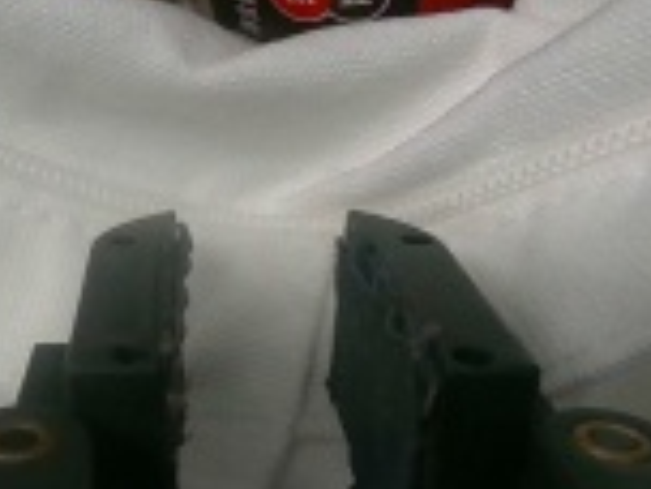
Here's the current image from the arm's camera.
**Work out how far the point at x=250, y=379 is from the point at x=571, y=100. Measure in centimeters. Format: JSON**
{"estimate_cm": 4.2}

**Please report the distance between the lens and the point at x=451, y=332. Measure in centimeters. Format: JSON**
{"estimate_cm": 7.6}

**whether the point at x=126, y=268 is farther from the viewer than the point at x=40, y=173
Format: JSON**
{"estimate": false}

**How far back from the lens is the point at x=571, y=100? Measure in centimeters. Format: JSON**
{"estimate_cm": 9.4}

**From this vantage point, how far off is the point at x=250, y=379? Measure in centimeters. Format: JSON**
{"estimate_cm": 9.8}

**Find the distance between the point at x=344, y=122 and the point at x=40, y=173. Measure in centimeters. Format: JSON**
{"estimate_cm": 3.8}

